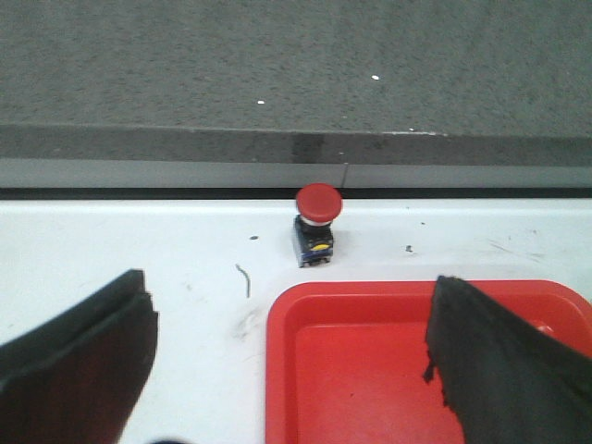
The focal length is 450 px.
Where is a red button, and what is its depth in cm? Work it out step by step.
Position in the image: (319, 203)
Endpoints: (297, 203), (341, 203)
Size in the image = 341 − 297 = 44 px
Real size ≈ 3.6 cm
Depth = focal length × real size ÷ size in the image = 450 × 3.6 ÷ 44 = 36.8 cm
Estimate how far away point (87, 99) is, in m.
0.398
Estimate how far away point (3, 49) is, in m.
0.437
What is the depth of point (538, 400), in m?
0.072
